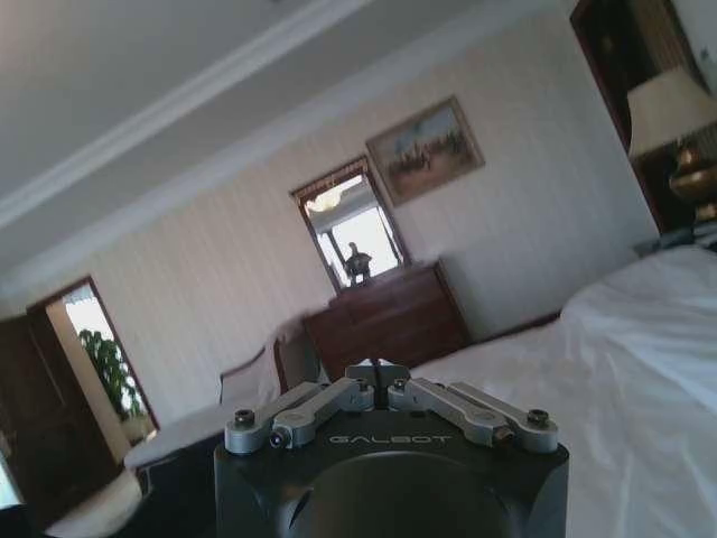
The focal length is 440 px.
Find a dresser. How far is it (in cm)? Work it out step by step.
Pixel: (401, 318)
Opposite edges: (318, 354), (453, 299)
Size in the image = sqrt((453 - 318)^2 + (354 - 299)^2) = 146 px
Actual size: about 110.7 cm
Distance from the camera = focal length * actual size / size in the image = 440 * 110.7 / 146 = 333.6 cm
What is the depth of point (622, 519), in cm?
65.1
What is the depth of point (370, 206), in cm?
361.6
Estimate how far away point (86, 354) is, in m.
4.768
